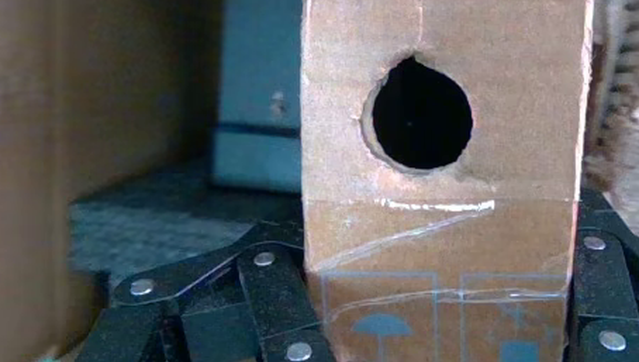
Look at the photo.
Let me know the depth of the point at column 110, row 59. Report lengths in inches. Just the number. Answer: 15.3
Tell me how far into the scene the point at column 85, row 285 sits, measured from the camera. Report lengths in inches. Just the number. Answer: 15.5
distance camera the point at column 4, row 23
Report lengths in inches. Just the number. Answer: 12.4
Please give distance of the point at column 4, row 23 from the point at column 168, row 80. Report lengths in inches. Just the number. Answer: 5.5
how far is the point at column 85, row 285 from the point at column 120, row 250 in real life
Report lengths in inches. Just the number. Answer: 1.6
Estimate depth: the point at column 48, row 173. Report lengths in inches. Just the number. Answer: 14.0
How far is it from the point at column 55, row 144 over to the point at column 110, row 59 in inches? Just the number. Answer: 2.5
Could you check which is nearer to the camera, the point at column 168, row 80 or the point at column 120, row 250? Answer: point at column 120, row 250
